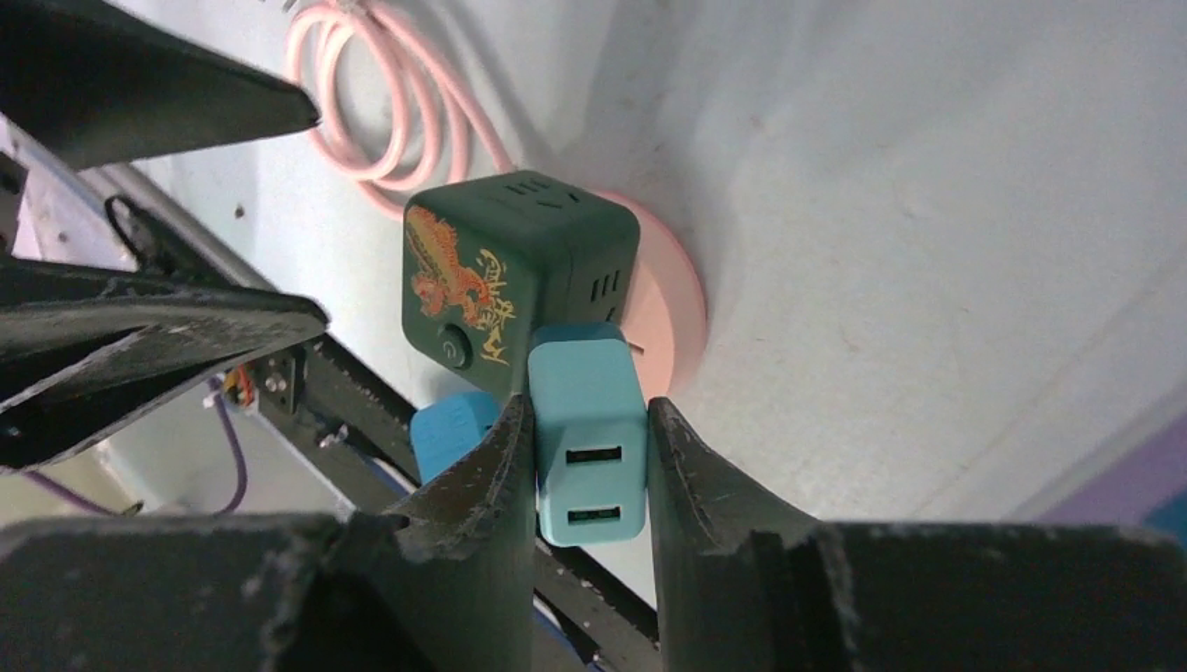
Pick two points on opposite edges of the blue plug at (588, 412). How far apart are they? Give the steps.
Actual size: about 5.4 cm
Edges: (581, 324), (599, 542)
Size in the image = sqrt((599 - 581)^2 + (542 - 324)^2) = 219 px
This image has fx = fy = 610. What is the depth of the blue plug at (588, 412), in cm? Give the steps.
Depth = focal length * actual size / size in the image = 610 * 5.4 / 219 = 15.0 cm
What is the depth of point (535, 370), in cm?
14.4
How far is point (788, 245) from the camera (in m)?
0.212
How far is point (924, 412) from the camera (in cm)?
21.0
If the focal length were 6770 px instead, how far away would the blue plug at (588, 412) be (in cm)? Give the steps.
Depth = focal length * actual size / size in the image = 6770 * 5.4 / 219 = 166.9 cm
